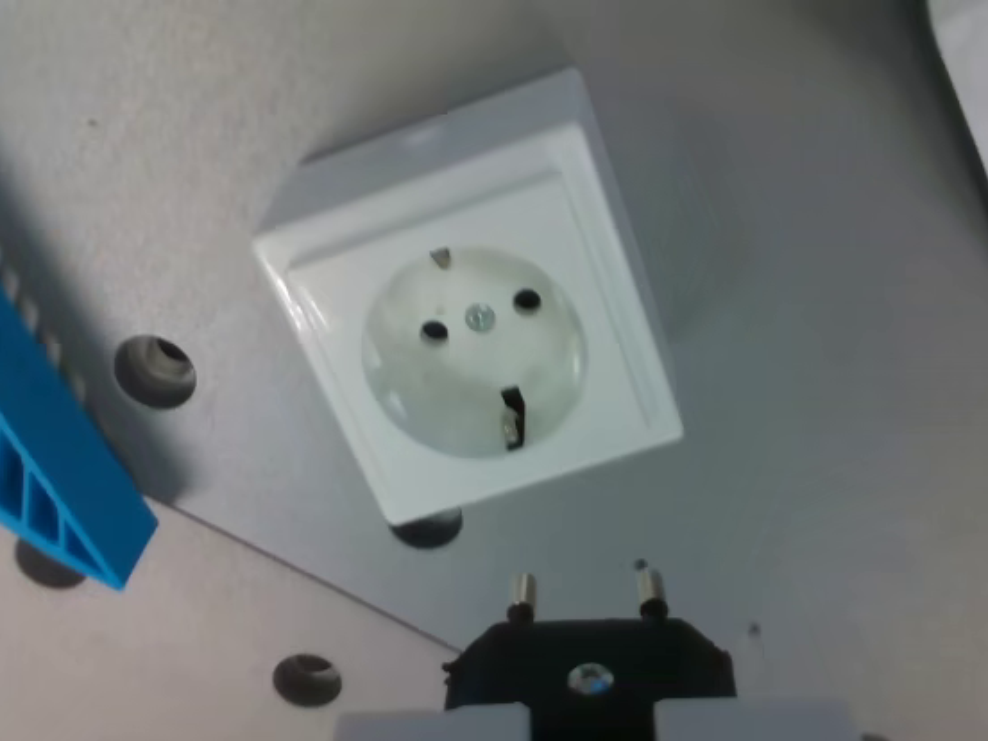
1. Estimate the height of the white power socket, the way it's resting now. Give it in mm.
50
